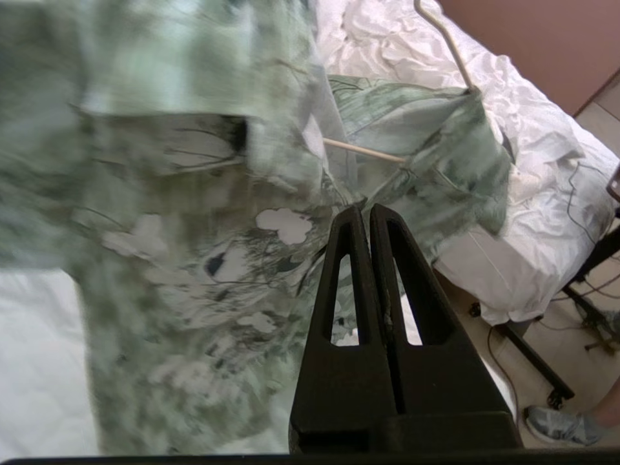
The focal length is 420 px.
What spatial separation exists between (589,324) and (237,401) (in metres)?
1.855

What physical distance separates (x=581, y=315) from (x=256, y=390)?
183.3 cm

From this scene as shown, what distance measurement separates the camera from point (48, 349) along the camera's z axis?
588 millimetres

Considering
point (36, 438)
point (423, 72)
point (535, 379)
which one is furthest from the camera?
point (535, 379)

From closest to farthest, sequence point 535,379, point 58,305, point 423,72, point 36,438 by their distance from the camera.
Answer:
point 36,438
point 58,305
point 423,72
point 535,379

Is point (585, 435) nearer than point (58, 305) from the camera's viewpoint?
No

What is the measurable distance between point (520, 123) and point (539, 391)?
0.992 meters

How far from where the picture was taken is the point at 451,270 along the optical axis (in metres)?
1.353

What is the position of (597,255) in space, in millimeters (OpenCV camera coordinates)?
(1017, 81, 1423)

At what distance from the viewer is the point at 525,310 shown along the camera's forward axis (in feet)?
4.126

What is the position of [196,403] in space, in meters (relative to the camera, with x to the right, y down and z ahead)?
(-0.143, 0.216, 0.531)

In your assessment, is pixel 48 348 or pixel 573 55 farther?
pixel 573 55

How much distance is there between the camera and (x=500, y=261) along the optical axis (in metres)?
1.216

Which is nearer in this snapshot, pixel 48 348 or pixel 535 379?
pixel 48 348

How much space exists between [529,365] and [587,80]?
1964 mm

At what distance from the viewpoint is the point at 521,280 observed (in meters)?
1.193

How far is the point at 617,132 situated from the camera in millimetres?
3306

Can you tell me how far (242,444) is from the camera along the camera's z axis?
1.852 feet

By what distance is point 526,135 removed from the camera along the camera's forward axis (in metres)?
1.360

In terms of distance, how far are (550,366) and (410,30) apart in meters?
1.381

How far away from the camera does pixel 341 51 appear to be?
131.4 centimetres

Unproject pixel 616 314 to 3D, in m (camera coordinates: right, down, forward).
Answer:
(1.338, 0.359, 1.744)

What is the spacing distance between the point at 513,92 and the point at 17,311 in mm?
1620
